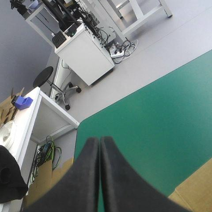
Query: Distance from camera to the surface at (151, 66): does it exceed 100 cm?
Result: Yes.
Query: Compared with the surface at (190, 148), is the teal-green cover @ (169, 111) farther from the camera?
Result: Yes.
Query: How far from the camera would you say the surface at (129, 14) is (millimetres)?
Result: Close to 3271 mm.
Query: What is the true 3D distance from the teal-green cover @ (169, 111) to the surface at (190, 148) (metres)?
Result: Around 0.116 m, point to point.
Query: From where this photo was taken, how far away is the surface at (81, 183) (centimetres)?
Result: Maybe 7.5 cm.
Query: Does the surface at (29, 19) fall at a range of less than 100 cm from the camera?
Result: No.
